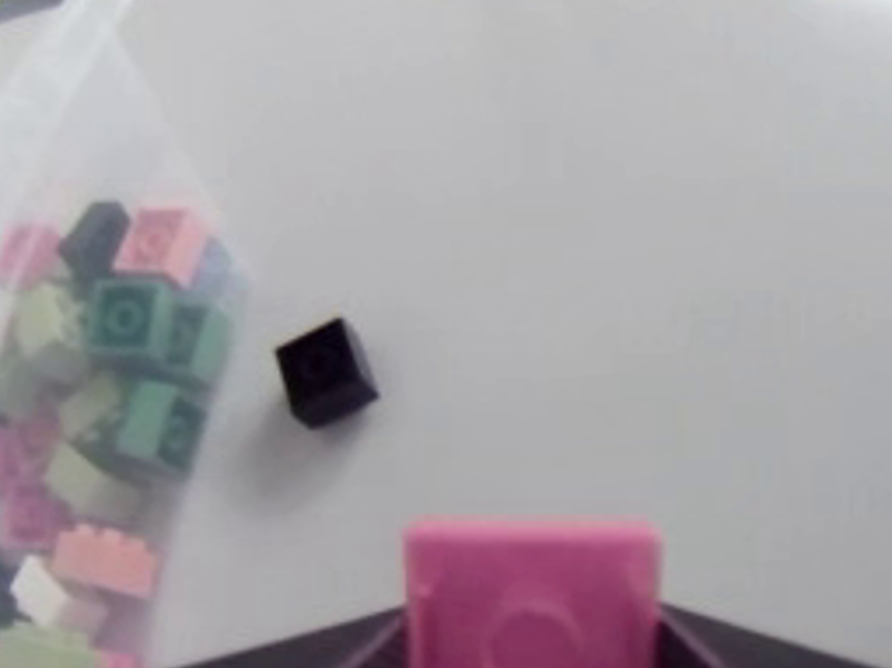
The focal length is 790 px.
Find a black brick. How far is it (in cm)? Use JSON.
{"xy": [330, 368], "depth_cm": 30.0}
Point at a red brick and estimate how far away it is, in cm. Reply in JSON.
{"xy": [533, 645], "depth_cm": 9.8}
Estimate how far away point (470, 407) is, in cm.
30.6
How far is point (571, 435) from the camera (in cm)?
29.5
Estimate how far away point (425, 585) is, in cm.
9.8
